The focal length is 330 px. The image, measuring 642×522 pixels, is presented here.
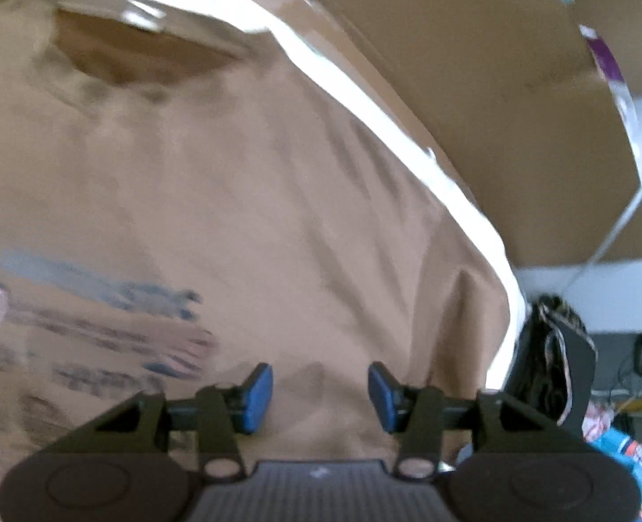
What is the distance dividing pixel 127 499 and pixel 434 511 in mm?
54

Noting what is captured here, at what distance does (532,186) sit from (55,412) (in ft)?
1.332

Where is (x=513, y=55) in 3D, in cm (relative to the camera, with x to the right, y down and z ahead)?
(17.7, -19.7, 22.1)

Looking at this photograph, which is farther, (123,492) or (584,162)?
(584,162)

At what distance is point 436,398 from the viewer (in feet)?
0.289

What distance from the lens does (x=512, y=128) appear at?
267 mm

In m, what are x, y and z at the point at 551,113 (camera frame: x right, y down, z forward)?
(0.212, -0.143, 0.226)

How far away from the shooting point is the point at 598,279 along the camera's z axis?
0.865ft

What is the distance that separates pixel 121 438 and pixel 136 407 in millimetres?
21

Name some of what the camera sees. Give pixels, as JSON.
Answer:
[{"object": "brown shirt", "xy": [243, 211]}]

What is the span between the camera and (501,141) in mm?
283

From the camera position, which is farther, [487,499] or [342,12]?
[342,12]

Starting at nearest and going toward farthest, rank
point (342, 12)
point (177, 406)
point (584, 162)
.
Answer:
1. point (177, 406)
2. point (584, 162)
3. point (342, 12)

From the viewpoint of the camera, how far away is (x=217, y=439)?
0.065 m

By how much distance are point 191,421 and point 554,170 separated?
0.347 metres

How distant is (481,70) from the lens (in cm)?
25.5

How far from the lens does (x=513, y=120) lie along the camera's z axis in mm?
261

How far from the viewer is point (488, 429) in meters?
0.064
